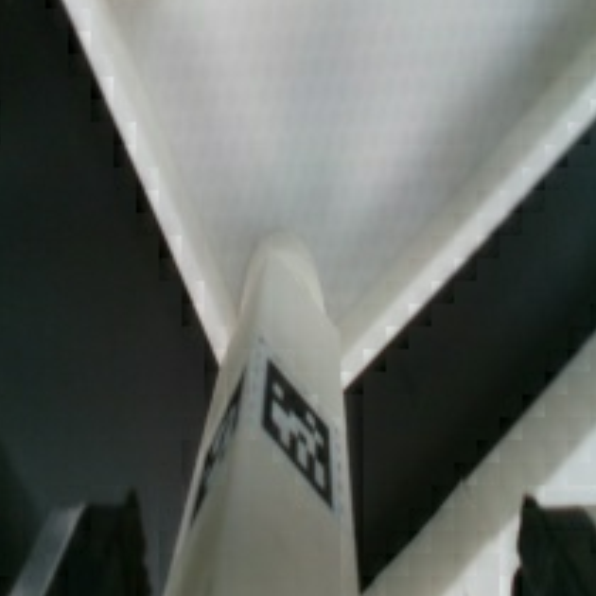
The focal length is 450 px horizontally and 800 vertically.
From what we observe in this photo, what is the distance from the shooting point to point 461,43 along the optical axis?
18.8cm

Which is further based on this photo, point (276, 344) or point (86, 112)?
point (86, 112)

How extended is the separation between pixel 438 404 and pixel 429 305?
2.8cm

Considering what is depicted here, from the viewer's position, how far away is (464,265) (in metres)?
0.203

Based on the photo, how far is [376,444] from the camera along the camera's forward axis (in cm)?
21.3

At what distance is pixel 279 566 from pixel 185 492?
146 millimetres

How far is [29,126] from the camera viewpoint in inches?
7.35

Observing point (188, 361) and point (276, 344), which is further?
point (188, 361)

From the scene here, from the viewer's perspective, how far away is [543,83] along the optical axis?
0.629 ft

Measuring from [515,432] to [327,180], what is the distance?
11.3 cm

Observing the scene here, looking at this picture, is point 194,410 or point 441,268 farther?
point 194,410

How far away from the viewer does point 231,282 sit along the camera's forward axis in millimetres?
199

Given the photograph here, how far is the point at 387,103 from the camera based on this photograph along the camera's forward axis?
19.1 centimetres

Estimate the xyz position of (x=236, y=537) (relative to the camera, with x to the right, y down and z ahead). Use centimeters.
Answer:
(-1.0, 2.2, 7.4)

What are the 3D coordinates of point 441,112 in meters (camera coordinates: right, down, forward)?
(0.061, -0.045, 0.192)

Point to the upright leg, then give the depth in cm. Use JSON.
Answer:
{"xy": [276, 412], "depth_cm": 10.1}

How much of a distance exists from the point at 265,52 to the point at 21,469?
0.154m

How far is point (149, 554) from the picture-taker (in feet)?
0.712
